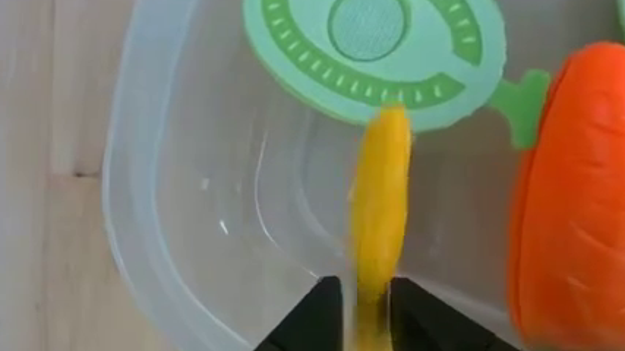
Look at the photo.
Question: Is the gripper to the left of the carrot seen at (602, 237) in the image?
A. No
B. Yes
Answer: B. Yes

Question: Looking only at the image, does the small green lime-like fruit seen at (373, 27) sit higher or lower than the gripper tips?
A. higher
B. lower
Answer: A. higher

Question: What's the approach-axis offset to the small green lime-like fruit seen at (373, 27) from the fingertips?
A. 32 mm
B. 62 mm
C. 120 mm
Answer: A. 32 mm

